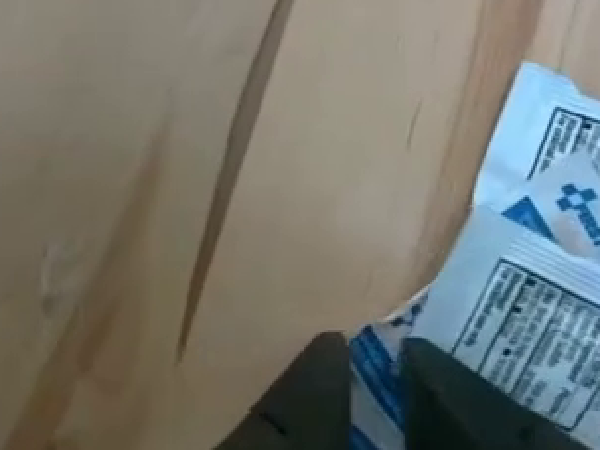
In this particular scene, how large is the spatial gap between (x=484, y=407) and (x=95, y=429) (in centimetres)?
6.1

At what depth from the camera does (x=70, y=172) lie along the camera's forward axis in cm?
10.3

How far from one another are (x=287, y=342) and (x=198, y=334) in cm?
1.4

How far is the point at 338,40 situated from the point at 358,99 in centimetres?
1.0

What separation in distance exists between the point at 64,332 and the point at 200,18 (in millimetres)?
55

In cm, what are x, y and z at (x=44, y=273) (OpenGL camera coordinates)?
(-4.0, -0.8, -10.2)

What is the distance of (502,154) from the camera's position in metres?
0.108

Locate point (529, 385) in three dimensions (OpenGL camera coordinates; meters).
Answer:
(0.038, -0.026, -0.102)

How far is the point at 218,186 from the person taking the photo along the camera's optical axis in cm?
10.5

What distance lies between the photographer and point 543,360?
10.2 cm

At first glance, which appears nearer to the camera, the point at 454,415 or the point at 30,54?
the point at 454,415

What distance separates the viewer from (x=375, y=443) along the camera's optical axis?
0.335ft

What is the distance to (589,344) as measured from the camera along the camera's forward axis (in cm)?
10.2

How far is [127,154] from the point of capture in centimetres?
10.4

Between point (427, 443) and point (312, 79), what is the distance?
6.0 centimetres

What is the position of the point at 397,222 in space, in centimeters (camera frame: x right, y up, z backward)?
(1.6, 0.0, -10.7)

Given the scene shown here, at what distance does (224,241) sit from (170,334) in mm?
17

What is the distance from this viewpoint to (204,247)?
104mm

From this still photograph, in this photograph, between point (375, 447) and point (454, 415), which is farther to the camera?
point (375, 447)

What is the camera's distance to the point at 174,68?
10.6 cm
